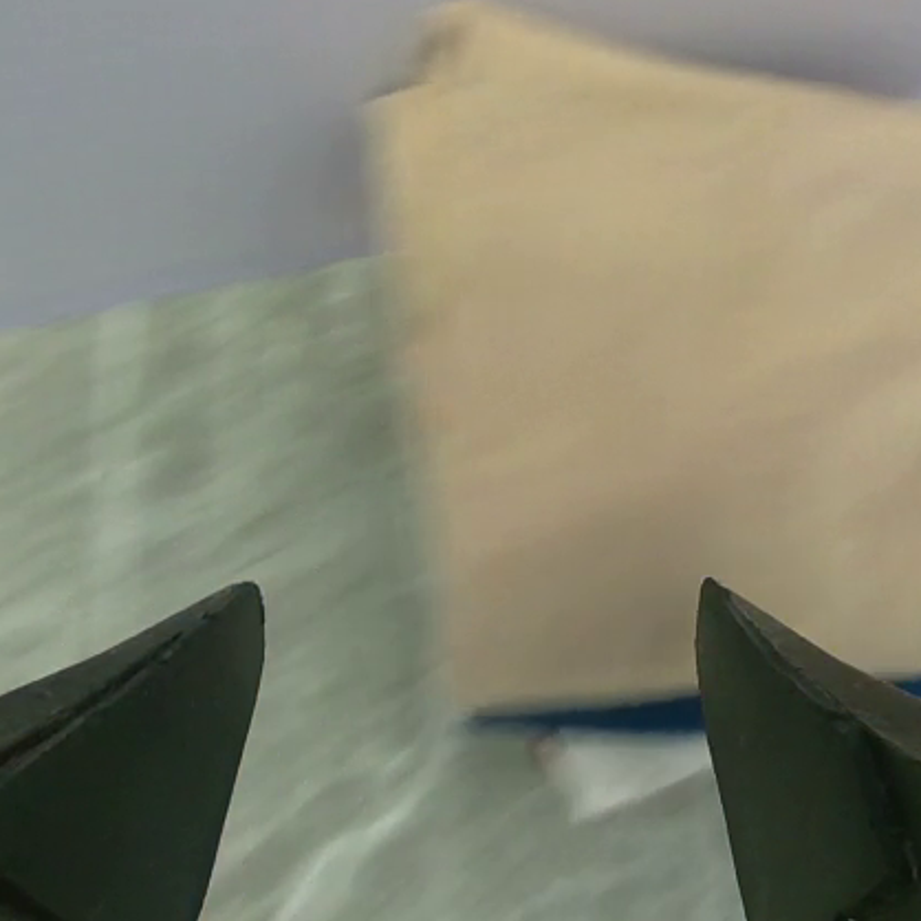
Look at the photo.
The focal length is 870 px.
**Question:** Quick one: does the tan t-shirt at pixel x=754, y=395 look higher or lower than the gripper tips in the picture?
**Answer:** higher

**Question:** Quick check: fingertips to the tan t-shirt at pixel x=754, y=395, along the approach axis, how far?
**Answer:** 4.6 inches

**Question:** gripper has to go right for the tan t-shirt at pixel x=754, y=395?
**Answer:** yes

